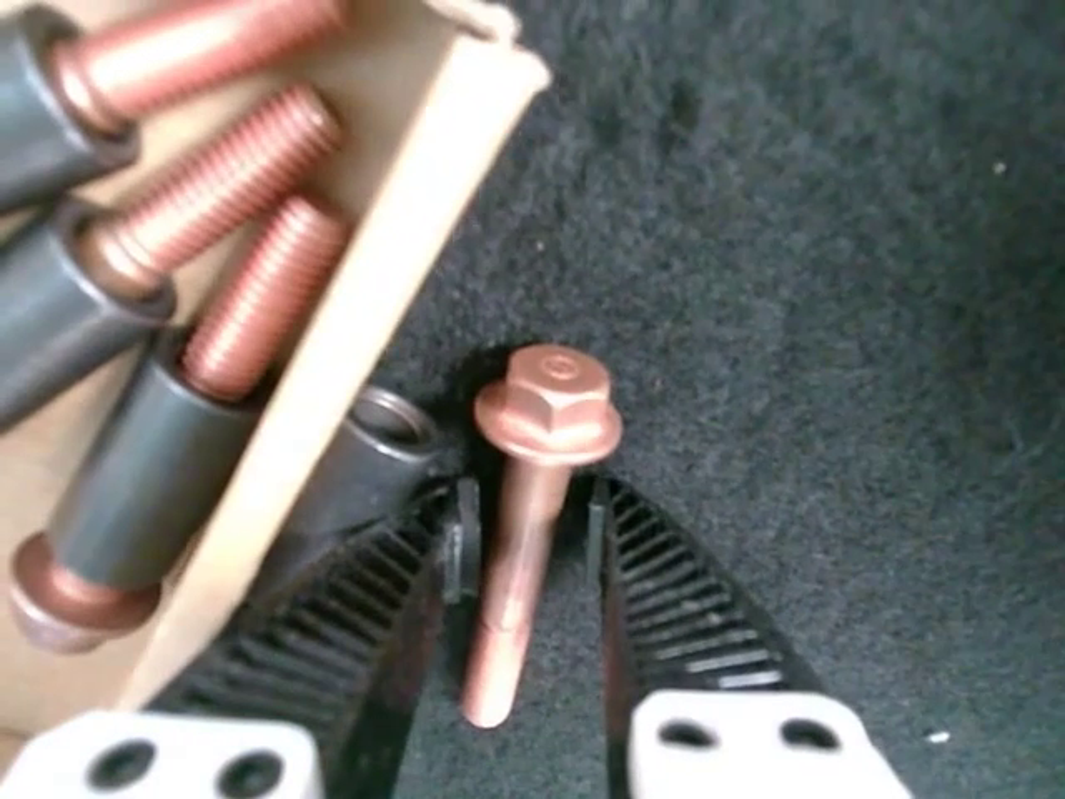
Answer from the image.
Q: Picture-wise, does getting the copper bolt near (127,70) to the thin bolt near (278,282) require moving it down or up?
A: down
Q: To get to the copper-coloured hex-head bolt near (549,415), must the thin bolt near (278,282) move right or left in the picture?
A: right
Q: From the copper-coloured hex-head bolt near (549,415), in which camera directions and by how much does the copper bolt near (127,70) lie? Left/right, up/down, forward/back please.
A: 5.3cm left, 4.4cm up, 2.0cm back
